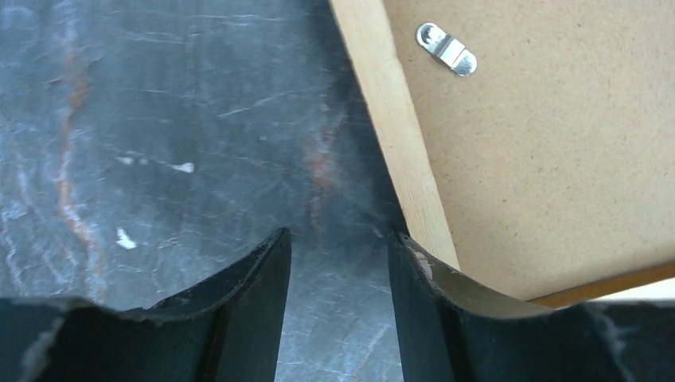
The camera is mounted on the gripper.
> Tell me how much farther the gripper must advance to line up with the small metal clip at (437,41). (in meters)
About 0.032 meters along the axis.
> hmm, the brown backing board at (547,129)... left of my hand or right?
Right for the brown backing board at (547,129).
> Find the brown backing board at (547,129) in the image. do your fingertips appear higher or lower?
The fingertips are lower in the image.
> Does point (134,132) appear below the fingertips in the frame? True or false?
False.
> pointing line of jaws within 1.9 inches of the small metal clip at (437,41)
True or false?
False.
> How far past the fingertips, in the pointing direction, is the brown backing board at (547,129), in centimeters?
Around 1.8 centimeters forward.
